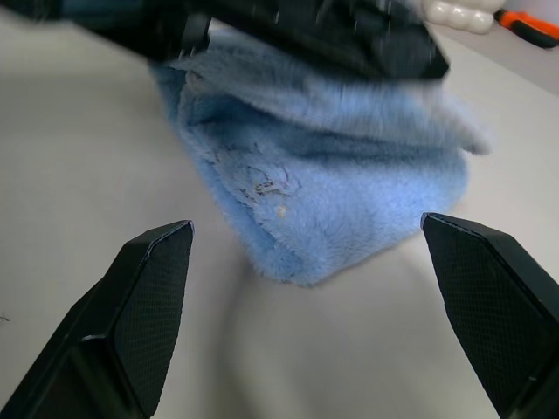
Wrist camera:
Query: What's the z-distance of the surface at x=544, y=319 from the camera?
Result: 5.8 cm
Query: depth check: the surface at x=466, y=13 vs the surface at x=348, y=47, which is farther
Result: The surface at x=466, y=13
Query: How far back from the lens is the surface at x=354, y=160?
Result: 17.2 cm
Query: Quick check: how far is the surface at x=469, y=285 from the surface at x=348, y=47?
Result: 6.6 cm
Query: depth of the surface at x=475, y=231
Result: 7.9 cm
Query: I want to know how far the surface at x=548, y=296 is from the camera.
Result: 6.1 cm
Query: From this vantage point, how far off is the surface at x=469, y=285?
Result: 7.9 cm
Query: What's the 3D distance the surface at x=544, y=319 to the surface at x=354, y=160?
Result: 12.2 cm
